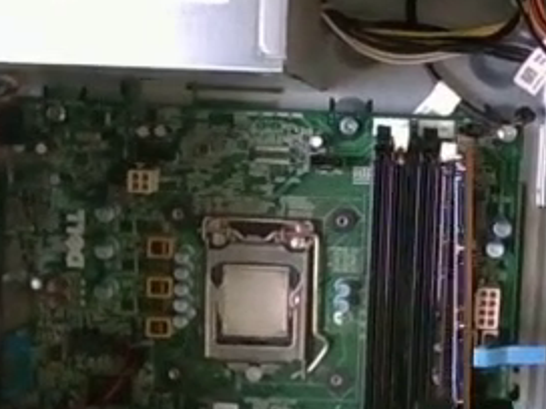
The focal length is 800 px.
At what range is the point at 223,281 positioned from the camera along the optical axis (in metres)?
0.368

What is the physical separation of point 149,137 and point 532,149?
0.576ft

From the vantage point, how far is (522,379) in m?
0.373

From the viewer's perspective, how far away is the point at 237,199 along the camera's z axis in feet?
1.209

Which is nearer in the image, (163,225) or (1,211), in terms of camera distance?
(1,211)

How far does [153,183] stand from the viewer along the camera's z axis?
367 mm

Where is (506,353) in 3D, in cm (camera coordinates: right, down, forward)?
(10.4, 6.7, 34.4)

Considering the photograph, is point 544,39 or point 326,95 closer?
point 544,39

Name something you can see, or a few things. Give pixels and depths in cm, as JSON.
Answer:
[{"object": "socket", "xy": [257, 301], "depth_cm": 36.8}]

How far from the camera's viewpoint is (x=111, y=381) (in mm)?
385

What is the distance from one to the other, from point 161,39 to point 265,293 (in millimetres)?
171

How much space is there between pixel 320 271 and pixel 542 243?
107 mm

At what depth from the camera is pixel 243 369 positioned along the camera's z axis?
0.375 meters

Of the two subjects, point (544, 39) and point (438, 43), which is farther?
point (438, 43)

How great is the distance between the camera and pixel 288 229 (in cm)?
36.4

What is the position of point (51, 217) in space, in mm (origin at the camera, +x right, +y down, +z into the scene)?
(-99, 6, 381)

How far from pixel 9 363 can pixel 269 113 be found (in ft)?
0.535

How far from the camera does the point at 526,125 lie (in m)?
0.355
